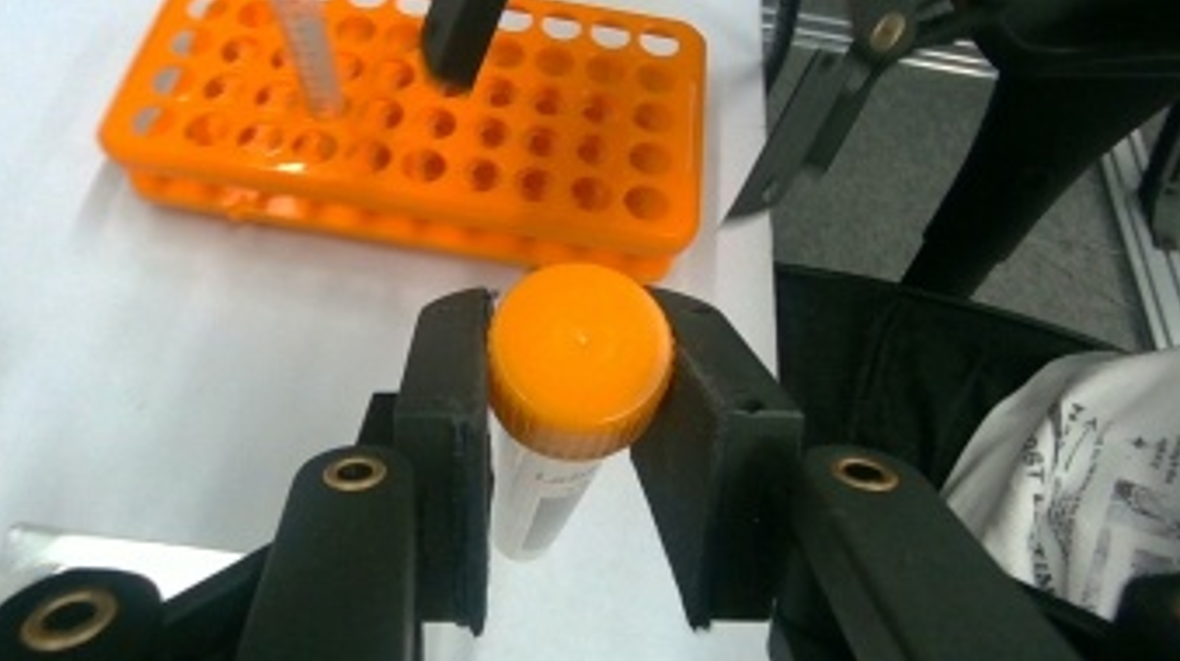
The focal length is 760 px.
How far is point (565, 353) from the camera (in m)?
0.09
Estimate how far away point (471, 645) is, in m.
0.27
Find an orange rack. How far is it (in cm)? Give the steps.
Location: (534, 172)
Opposite edges: (131, 70), (699, 154)
Size in pixels = sqrt((699 - 131)^2 + (154 - 70)^2) = 574 px
True size ≈ 23.9 cm
Depth = focal length * true size / size in pixels = 760 * 23.9 / 574 = 31.6 cm
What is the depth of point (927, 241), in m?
0.57
